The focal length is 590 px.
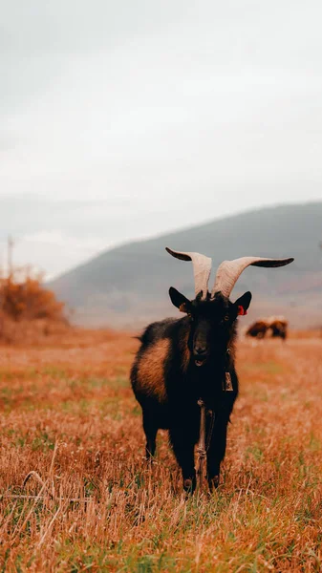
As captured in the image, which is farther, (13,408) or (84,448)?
(13,408)

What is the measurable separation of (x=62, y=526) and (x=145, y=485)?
3.78 feet

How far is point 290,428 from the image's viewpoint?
8336mm

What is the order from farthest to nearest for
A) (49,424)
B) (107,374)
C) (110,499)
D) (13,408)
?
1. (107,374)
2. (13,408)
3. (49,424)
4. (110,499)

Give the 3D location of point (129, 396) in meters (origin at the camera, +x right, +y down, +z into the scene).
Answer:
(-0.61, 2.13, 11.45)

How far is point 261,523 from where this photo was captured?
4.15m

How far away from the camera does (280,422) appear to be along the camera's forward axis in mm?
8844

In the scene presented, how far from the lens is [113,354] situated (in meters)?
21.0

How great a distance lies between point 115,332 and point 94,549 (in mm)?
39380

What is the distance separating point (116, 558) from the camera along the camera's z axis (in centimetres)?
351

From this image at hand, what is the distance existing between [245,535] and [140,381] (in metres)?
2.51

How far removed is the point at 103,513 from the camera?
395cm

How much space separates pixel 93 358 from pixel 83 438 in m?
11.9

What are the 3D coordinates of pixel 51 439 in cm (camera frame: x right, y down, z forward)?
(-125, 174, 675)

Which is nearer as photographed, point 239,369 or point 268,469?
point 268,469

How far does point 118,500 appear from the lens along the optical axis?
14.3 ft

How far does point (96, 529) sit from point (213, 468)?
5.79 feet

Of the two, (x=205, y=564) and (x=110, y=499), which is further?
(x=110, y=499)

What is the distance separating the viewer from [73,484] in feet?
15.8

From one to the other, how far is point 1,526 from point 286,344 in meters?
30.1

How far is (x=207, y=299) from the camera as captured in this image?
478cm

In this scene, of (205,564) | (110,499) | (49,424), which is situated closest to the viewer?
(205,564)

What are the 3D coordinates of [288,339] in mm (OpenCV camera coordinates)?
(8734, 3645, 40812)
